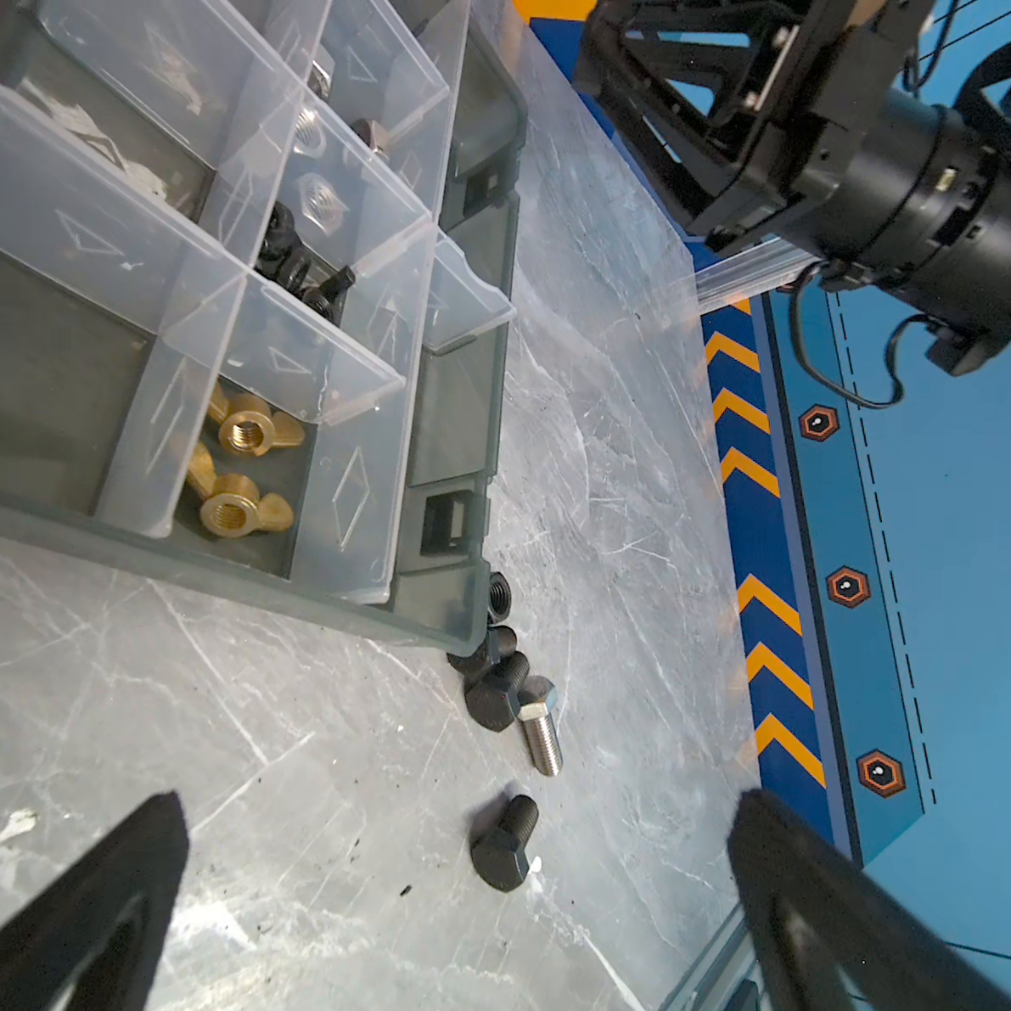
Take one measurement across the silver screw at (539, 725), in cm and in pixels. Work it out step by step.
Physical span ≈ 5.3 cm
Opposite edges: (537, 675), (541, 772)
Span in the image = √((541 − 537)² + (772 − 675)²) = 97 px
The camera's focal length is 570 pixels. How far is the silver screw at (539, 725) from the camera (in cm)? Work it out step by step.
Distance = focal length × physical span / span in the image = 570 × 5.3 / 97 = 31.1 cm
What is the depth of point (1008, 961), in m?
0.569
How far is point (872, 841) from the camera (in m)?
0.643
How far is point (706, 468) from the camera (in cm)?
67.1
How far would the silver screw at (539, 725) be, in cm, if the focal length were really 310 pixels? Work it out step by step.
Distance = focal length × physical span / span in the image = 310 × 5.3 / 97 = 16.9 cm
